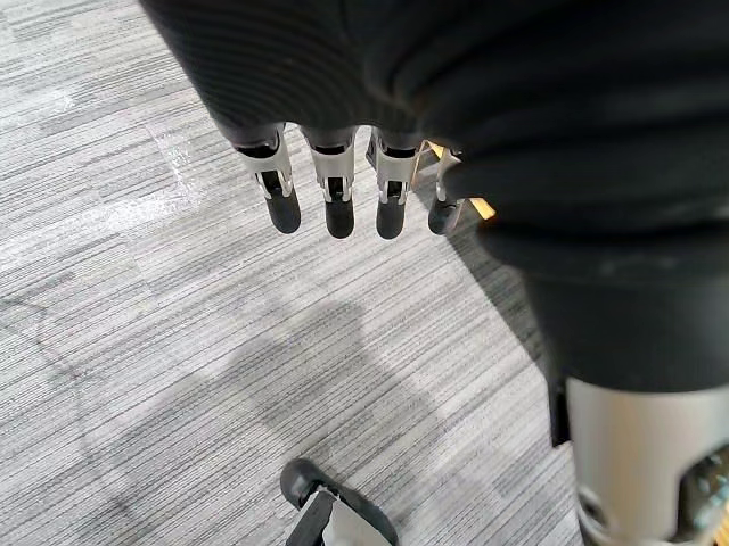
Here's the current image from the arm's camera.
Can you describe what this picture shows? A black and silver robotic hand with black-tipped fingers is seen close up above a grey streaked carpet, with shadows cast across it.
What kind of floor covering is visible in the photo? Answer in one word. Carpet
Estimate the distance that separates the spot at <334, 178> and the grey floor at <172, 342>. 46.9 centimeters
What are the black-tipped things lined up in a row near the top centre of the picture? Robotic fingers
